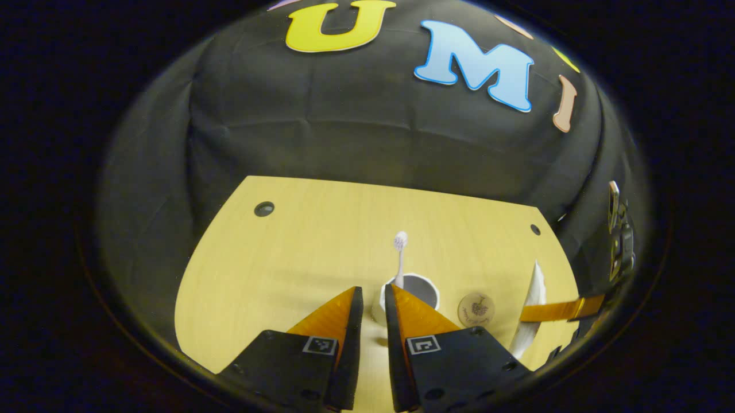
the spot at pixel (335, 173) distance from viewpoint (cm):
59.7
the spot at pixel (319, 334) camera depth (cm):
7.4
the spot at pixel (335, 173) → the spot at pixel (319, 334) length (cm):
57.2
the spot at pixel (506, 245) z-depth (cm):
42.5
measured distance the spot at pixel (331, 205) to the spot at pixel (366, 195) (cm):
11.0
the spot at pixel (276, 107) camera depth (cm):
43.3
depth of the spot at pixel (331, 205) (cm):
49.0
